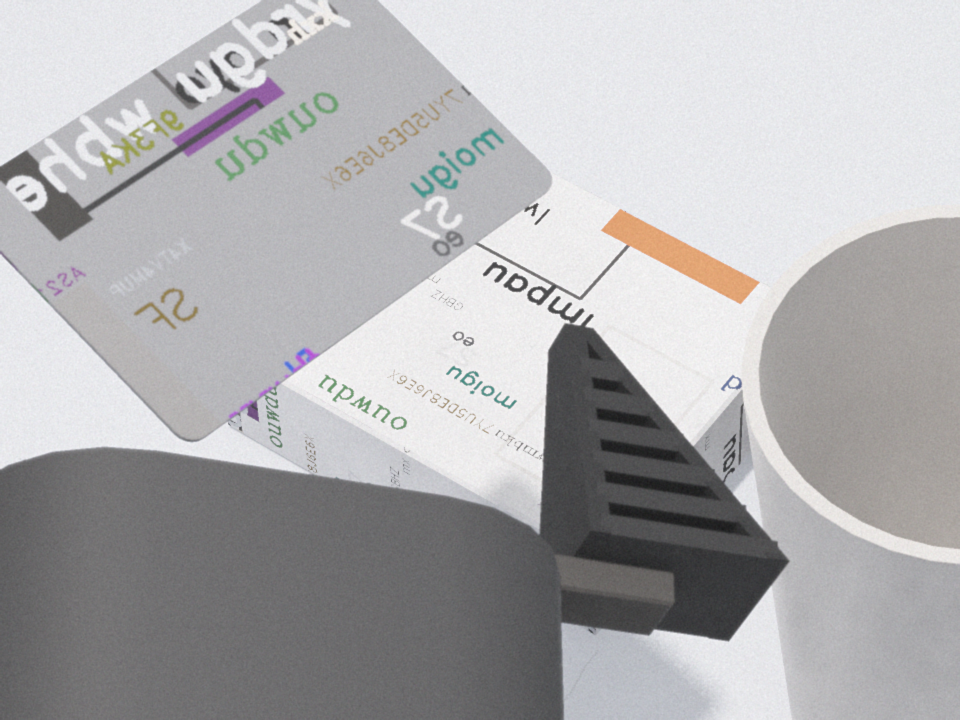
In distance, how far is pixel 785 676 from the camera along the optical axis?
30.50 inches

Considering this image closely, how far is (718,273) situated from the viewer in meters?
0.822

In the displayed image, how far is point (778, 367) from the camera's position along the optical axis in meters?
0.728

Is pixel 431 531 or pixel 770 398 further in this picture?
pixel 770 398

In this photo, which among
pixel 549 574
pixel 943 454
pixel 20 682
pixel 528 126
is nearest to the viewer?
pixel 20 682

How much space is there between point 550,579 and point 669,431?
0.042m

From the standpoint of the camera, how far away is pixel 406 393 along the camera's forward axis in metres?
0.805

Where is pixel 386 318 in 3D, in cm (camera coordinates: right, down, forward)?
(-1.9, -0.8, 81.7)

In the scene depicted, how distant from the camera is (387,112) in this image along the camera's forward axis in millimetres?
647

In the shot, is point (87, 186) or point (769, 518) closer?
point (87, 186)

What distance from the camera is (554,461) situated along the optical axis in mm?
624

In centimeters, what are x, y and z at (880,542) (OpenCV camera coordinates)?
(6.8, 3.1, 68.6)

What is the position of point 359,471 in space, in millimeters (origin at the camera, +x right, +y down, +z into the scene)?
(-24, 23, 813)

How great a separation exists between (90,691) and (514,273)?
0.954 ft

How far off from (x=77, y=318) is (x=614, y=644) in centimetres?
22.0

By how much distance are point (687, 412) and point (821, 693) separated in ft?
0.251

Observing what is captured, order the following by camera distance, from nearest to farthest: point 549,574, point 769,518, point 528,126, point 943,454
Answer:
point 549,574
point 769,518
point 943,454
point 528,126

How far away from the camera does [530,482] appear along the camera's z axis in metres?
0.790

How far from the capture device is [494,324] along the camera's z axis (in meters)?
0.815

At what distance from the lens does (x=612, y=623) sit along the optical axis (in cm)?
61.2

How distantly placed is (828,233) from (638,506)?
0.872 ft

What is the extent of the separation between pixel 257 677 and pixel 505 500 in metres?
0.237
